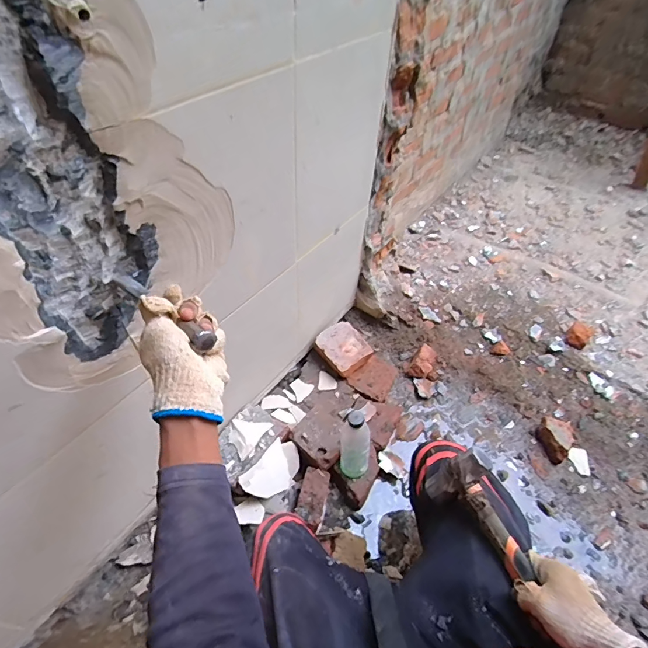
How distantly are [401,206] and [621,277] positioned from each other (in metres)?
0.726

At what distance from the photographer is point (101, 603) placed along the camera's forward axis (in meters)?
0.697

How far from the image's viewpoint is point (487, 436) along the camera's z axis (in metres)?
0.937

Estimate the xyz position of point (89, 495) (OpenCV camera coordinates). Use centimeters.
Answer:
(-34.4, 25.3, 59.5)

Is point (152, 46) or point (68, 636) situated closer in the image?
point (152, 46)

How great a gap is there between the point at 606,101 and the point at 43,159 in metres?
2.299

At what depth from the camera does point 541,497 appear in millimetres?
854

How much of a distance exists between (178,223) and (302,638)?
0.535 m

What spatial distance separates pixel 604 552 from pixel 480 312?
603 mm

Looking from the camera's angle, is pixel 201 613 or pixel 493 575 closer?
pixel 201 613

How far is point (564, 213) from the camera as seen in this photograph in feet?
4.950

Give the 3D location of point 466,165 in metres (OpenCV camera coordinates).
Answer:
(0.587, -0.654, 1.671)

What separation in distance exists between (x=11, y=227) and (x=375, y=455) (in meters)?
0.727

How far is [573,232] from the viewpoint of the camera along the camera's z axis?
4.732 ft

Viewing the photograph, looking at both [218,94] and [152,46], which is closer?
[152,46]

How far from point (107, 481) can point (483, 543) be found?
1.799 ft

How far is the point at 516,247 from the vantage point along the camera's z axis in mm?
1354

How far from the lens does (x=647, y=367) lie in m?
1.041

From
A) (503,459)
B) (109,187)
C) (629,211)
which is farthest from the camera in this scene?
(629,211)

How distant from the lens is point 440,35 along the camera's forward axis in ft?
3.313

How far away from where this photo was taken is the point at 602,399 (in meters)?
0.978

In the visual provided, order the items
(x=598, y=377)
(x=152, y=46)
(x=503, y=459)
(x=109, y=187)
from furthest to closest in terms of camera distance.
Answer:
(x=598, y=377) → (x=503, y=459) → (x=109, y=187) → (x=152, y=46)

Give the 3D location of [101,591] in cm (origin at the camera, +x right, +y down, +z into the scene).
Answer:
(-38.7, 46.5, 70.4)
